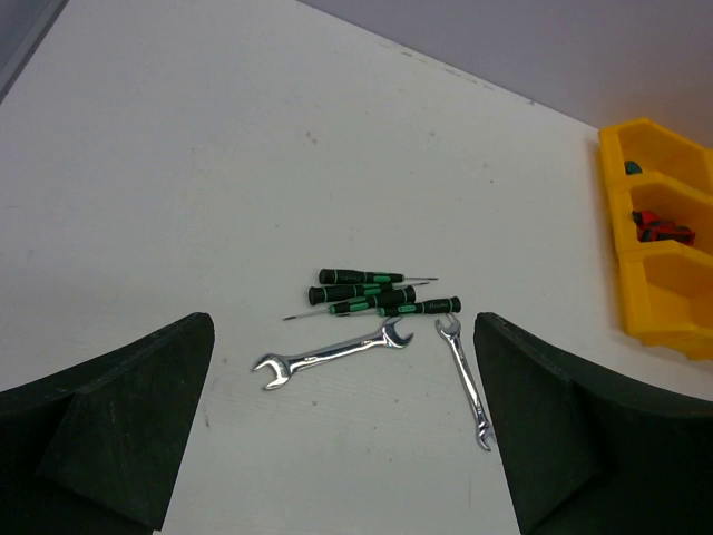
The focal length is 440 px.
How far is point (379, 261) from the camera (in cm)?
49.6
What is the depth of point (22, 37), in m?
0.451
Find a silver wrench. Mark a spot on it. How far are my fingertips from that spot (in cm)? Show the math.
Where the fingertips would meet: pixel (342, 321), depth ≈ 14.9 cm
Silver wrench: pixel (285, 367), depth ≈ 41.1 cm
Forward = object depth − fingertip depth = 41.1 − 14.9 = 26.2 cm
Right of the fingertips ≈ -6.4 cm
Down from the fingertips ≈ 7.2 cm
Distance = √(forward² + right² + down²) = √(26.2² + (-6.4)² + 7.2²) = 27.9 cm
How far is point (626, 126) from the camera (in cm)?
69.6
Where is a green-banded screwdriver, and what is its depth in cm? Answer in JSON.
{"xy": [402, 295], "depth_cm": 47.2}
